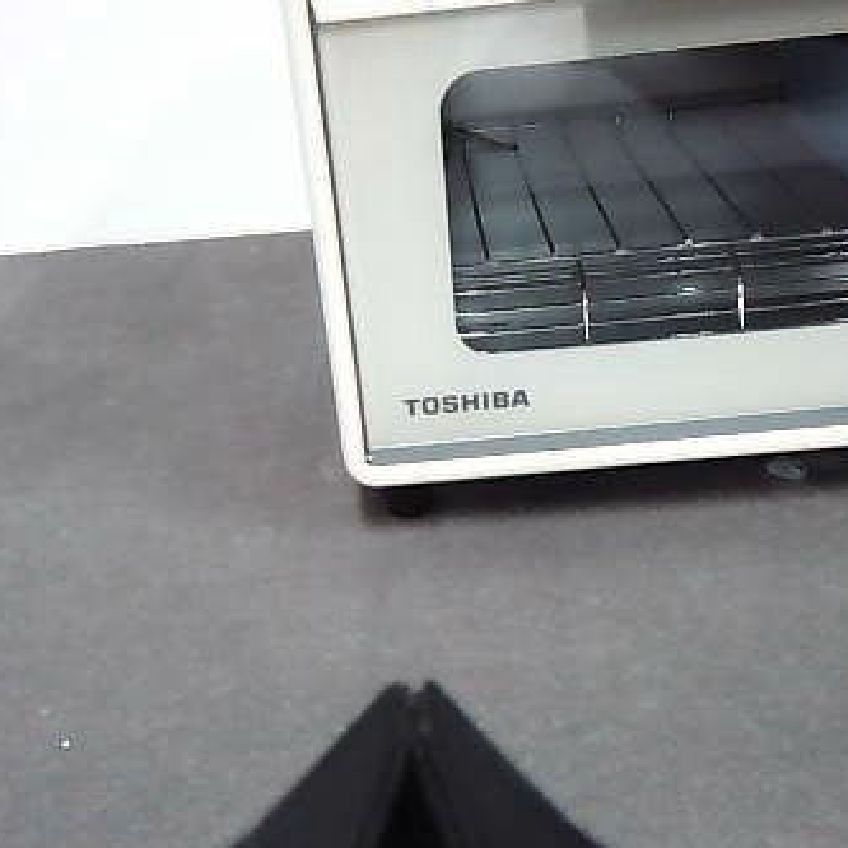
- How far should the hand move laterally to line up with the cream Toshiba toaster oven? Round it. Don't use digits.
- Right: eleven centimetres
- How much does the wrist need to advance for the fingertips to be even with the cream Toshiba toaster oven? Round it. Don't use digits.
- Twenty-six centimetres
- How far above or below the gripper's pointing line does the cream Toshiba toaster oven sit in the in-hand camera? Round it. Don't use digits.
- Up: two centimetres
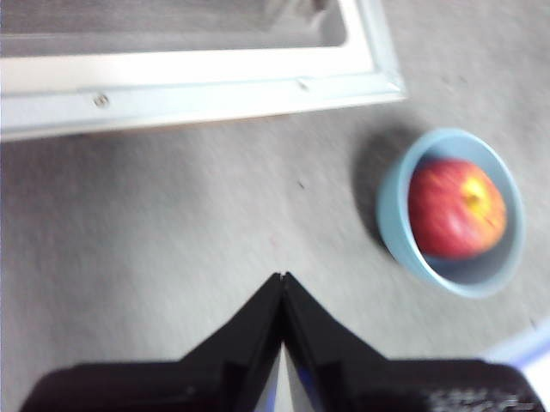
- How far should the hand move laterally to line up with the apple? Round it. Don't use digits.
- Right: twelve centimetres
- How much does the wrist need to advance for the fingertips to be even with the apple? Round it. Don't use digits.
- Fifteen centimetres
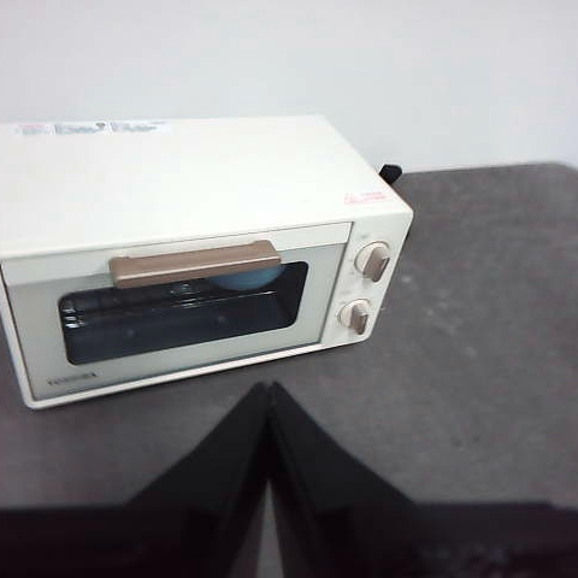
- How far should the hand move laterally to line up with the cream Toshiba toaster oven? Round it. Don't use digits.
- Left: eight centimetres
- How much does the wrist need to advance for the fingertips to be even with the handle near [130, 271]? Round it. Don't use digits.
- Twenty-nine centimetres
